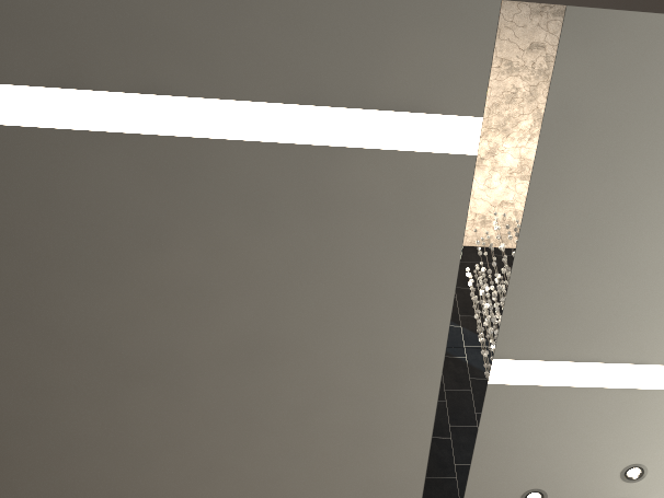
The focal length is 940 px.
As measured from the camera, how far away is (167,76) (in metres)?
4.79

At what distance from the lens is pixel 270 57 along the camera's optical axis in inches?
187

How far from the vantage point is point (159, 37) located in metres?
4.70

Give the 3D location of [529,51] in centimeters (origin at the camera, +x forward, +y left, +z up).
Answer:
(471, -93, 89)

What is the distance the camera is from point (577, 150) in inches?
196

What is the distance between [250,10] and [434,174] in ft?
3.82

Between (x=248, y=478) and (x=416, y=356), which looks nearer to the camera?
(x=416, y=356)

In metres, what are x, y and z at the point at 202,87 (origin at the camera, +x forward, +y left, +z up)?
(4.82, 0.59, 0.72)

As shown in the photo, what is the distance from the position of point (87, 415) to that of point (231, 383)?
942mm

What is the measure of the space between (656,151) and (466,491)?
8.72 feet

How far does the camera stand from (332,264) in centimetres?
534

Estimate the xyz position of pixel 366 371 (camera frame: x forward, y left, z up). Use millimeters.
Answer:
(5762, -203, -730)

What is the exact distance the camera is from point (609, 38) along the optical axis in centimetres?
467

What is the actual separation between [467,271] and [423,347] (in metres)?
0.57

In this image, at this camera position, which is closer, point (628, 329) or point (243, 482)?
point (628, 329)

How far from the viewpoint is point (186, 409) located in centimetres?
592

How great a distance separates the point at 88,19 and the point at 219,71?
0.59 m

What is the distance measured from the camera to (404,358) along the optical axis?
18.7 feet

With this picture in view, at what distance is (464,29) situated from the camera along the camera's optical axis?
4.66 meters

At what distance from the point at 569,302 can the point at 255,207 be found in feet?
6.08

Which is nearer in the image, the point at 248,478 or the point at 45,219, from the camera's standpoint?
the point at 45,219

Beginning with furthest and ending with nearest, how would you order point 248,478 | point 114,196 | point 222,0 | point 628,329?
point 248,478 > point 628,329 > point 114,196 > point 222,0

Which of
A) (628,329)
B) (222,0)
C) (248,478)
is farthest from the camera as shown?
(248,478)
